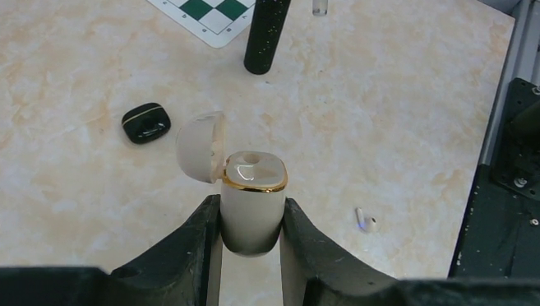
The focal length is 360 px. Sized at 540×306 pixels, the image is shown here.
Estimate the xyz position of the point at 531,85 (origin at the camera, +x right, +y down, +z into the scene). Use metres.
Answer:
(0.402, -0.104, 0.569)

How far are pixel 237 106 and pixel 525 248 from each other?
399mm

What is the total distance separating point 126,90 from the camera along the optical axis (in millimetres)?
443

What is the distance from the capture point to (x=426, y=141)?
0.497 metres

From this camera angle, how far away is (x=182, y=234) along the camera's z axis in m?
0.099

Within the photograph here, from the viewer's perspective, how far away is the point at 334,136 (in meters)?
0.472

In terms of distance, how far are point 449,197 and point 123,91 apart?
0.437m

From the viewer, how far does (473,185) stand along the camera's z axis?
48.4 cm

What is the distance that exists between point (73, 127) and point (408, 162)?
423 millimetres

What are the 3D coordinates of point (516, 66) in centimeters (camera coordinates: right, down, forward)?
(39.7, -14.0, 59.4)

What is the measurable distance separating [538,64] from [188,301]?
726mm

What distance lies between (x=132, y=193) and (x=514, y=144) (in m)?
0.508

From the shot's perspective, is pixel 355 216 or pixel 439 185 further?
pixel 439 185

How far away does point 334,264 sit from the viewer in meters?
0.080

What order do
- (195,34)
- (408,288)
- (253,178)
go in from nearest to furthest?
(408,288) → (253,178) → (195,34)

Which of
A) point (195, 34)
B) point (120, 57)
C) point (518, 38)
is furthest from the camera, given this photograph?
point (518, 38)

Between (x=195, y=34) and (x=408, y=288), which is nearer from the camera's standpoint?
(x=408, y=288)

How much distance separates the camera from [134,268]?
0.074m

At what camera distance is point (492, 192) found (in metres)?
0.478

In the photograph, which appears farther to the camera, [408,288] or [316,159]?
[316,159]

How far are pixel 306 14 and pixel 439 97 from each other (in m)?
0.235

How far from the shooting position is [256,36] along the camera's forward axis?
17.18 inches

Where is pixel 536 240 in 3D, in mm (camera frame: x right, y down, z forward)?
(331, 109, 455)
